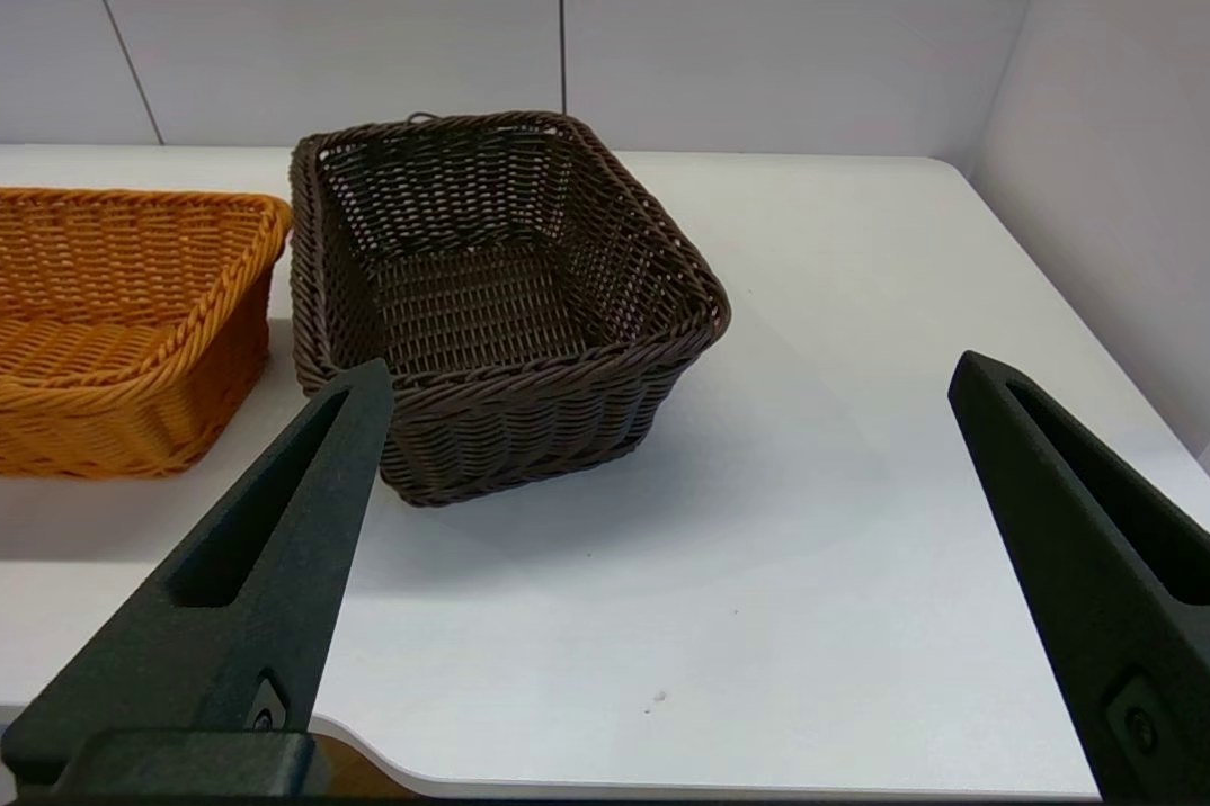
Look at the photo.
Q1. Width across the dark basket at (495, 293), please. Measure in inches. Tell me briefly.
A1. Just about 8.0 inches.

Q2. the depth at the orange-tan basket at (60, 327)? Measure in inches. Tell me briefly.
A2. About 19.0 inches.

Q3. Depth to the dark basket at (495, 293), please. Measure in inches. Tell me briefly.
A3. About 20.1 inches from the camera.

